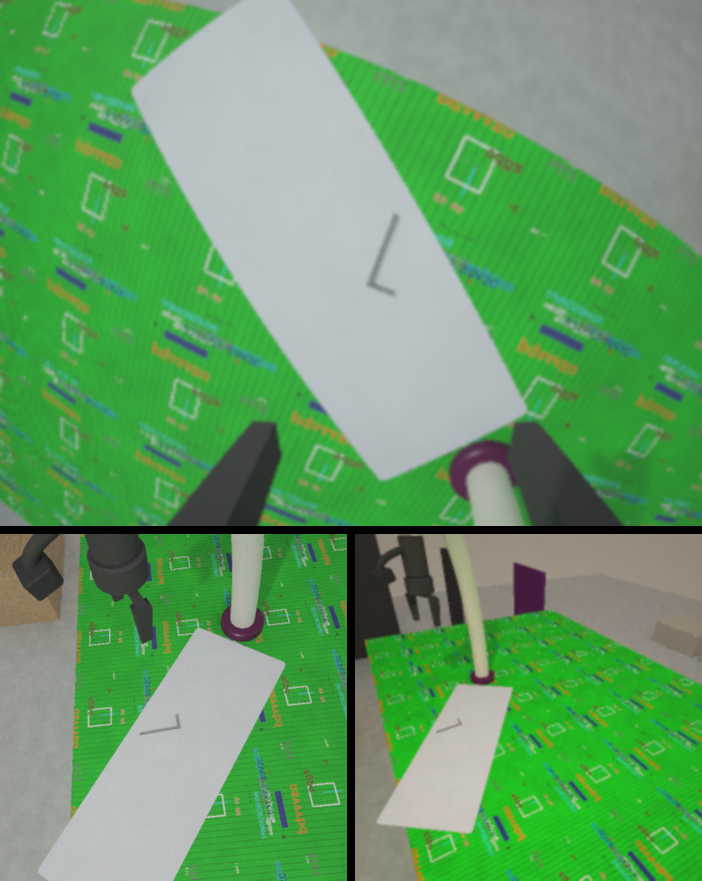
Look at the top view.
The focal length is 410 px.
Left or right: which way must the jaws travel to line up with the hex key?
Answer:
left
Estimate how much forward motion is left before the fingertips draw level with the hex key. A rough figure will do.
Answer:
approximately 300 millimeters
